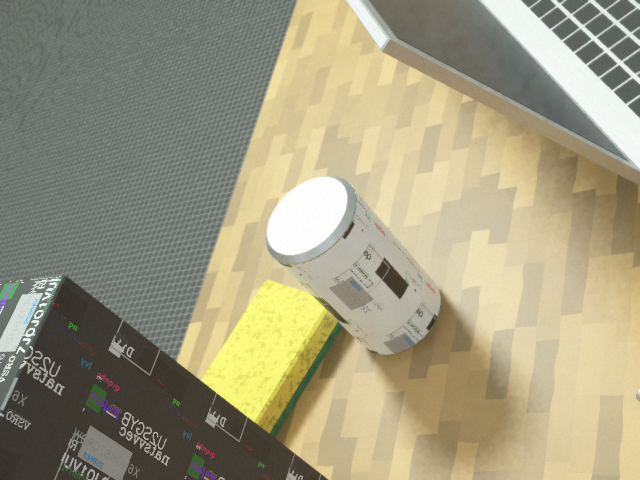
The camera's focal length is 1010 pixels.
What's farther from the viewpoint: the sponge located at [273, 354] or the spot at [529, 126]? The sponge located at [273, 354].
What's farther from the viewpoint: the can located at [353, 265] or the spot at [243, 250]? The spot at [243, 250].
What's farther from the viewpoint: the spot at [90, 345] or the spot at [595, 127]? The spot at [595, 127].
